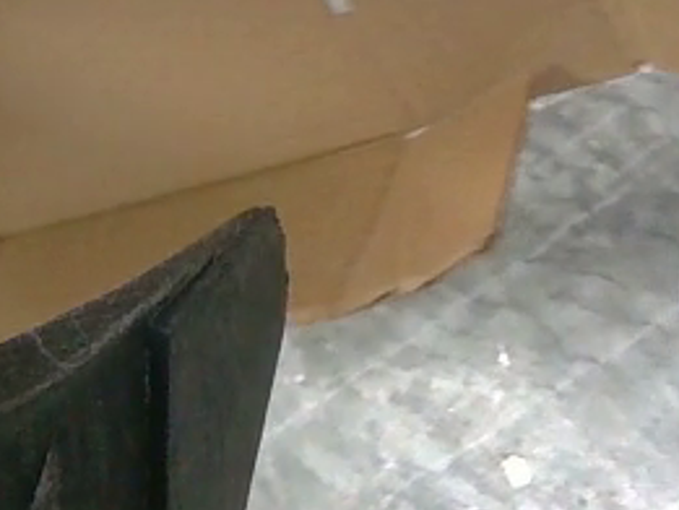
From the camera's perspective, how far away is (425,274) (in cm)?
17.8

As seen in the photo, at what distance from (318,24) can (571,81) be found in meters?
0.054

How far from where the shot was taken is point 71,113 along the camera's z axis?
0.854 ft

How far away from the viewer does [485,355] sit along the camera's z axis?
28.2 cm

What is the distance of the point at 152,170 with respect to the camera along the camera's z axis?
0.859ft

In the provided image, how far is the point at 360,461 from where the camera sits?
31.0 centimetres

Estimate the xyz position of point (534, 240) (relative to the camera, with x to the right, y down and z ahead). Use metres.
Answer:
(0.052, -0.004, 0.274)

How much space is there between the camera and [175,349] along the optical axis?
0.109 meters

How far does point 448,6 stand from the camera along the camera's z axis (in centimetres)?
19.5

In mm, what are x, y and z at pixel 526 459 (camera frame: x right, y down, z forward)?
(49, 53, 271)

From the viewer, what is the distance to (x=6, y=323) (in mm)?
266

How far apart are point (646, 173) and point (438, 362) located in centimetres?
8.1

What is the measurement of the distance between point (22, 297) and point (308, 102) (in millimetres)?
92

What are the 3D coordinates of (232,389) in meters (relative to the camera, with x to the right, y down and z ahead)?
(-0.012, 0.016, 0.131)

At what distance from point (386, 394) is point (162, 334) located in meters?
0.204

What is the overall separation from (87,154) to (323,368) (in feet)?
0.328

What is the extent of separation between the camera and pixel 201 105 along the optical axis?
241 millimetres
